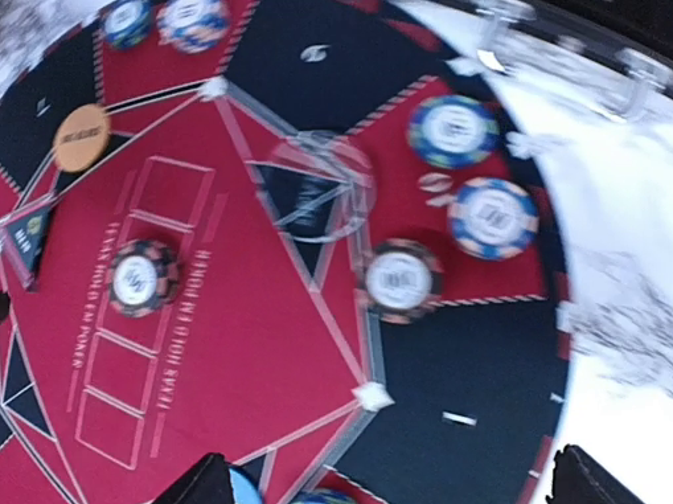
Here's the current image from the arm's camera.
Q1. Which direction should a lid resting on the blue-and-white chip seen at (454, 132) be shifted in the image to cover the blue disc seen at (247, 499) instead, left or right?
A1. left

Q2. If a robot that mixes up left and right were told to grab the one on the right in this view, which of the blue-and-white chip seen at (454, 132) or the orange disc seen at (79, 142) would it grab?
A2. the orange disc

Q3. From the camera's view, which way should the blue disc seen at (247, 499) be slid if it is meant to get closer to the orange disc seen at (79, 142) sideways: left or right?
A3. left

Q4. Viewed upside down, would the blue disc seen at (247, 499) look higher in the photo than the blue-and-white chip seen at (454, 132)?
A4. yes

